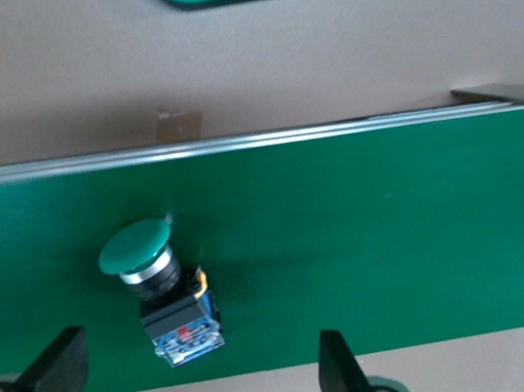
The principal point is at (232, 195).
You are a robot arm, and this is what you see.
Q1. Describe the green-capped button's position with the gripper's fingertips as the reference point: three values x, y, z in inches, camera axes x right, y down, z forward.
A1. -1.5, -1.3, 1.4

